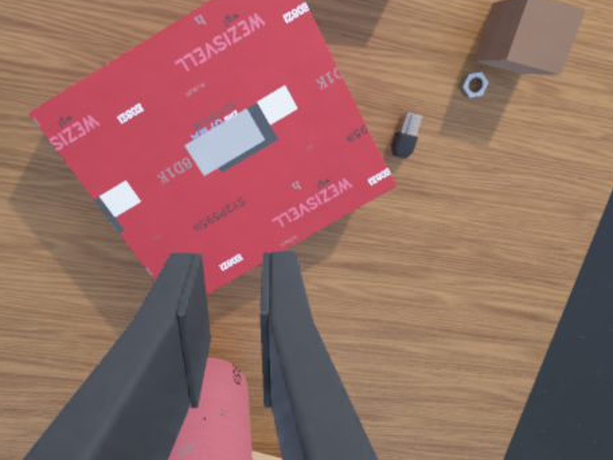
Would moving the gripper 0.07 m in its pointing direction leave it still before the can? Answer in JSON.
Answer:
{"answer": true}
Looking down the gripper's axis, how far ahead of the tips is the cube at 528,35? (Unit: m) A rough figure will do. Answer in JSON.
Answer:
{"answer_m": 0.21}
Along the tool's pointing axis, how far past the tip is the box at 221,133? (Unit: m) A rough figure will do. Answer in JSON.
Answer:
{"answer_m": 0.18}
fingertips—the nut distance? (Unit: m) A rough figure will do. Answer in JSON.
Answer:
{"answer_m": 0.29}
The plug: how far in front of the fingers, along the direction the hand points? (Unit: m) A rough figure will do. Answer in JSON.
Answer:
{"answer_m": 0.22}
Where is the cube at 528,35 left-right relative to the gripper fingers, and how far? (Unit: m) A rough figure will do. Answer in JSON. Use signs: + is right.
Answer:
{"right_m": 0.16}
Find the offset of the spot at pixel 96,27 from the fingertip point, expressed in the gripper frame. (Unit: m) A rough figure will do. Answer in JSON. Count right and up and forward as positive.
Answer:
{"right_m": -0.11, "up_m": 0.04, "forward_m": 0.22}
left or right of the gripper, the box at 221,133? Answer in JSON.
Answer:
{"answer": "left"}
